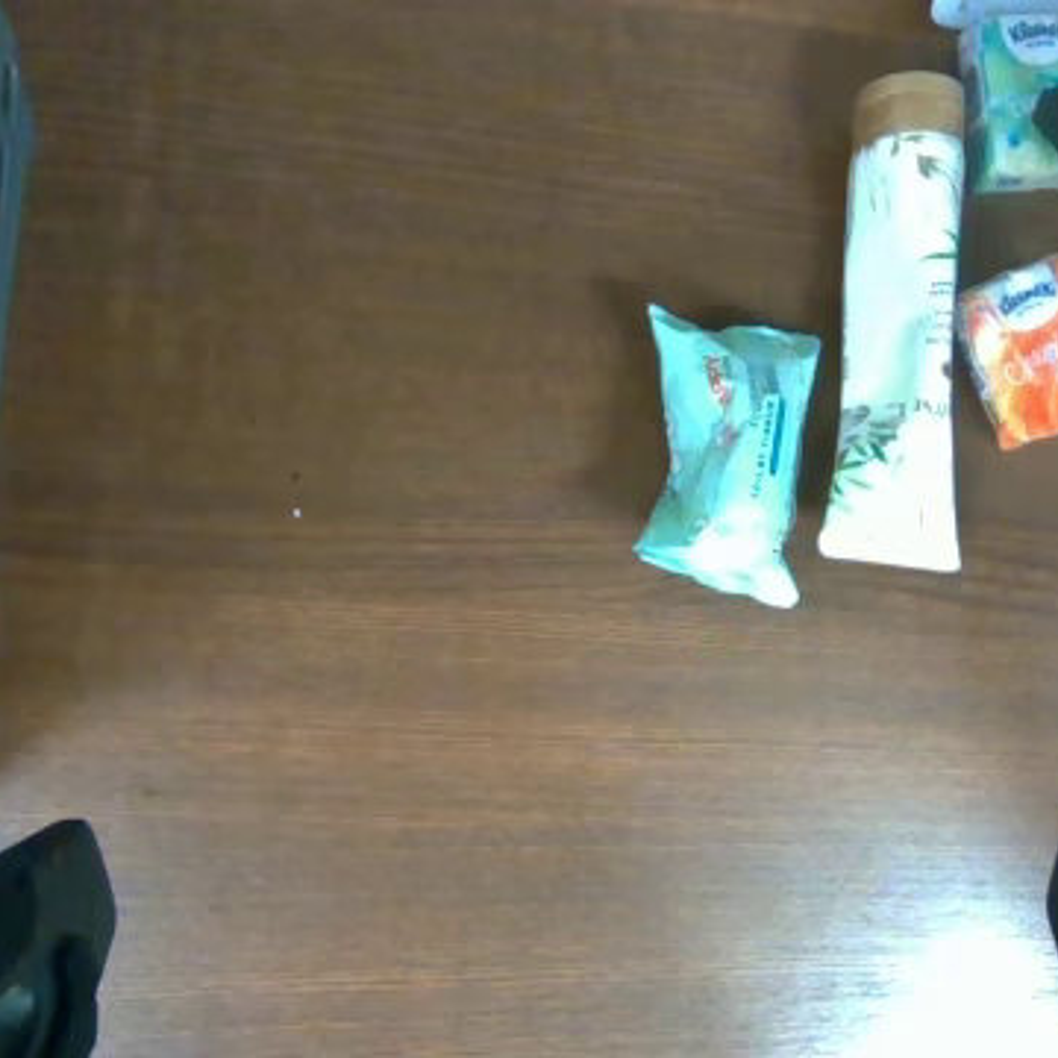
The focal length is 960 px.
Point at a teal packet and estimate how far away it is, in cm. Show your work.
Pixel: (739, 371)
Opposite edges: (713, 586), (735, 328)
Apparent size = √((735 - 713)² + (586 - 328)²) = 259 px
Physical size ≈ 11.0 cm
Depth = focal length × physical size / apparent size = 960 × 11.0 / 259 = 40.8 cm
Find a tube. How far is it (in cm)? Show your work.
Pixel: (889, 527)
Opposite edges: (890, 562), (894, 74)
Apparent size = √((894 - 890)² + (562 - 74)²) = 488 px
Physical size ≈ 21.1 cm
Depth = focal length × physical size / apparent size = 960 × 21.1 / 488 = 41.5 cm
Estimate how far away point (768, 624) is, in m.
0.436
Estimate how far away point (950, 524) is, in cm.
41.4
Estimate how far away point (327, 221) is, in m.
0.414
